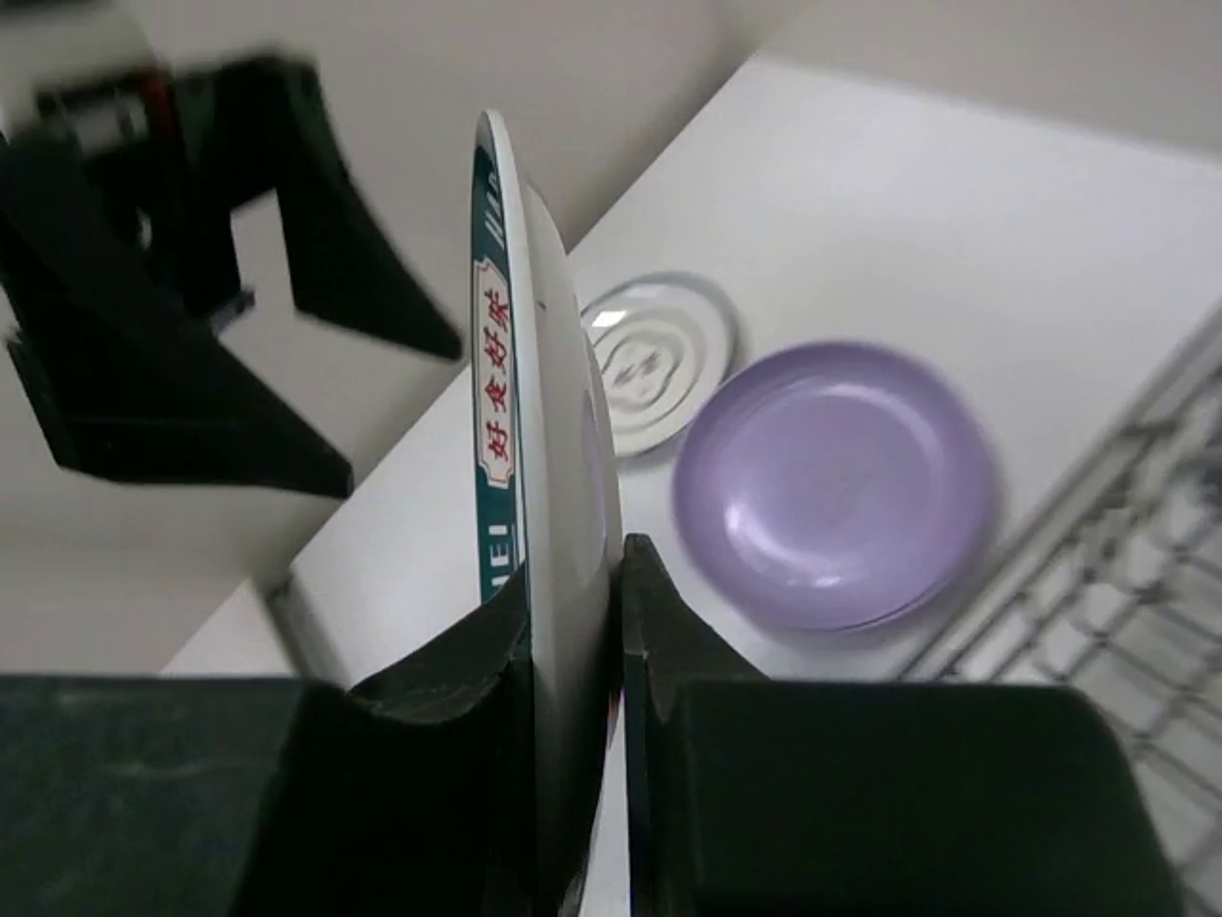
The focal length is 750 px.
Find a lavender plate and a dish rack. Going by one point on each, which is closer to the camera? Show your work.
Lavender plate: pixel (837, 472), depth ≈ 49.8 cm
Dish rack: pixel (1100, 602), depth ≈ 40.2 cm
Comparison: 40.2 < 49.8
Answer: dish rack
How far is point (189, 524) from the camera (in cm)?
67.6
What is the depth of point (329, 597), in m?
0.685
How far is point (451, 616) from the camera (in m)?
0.607
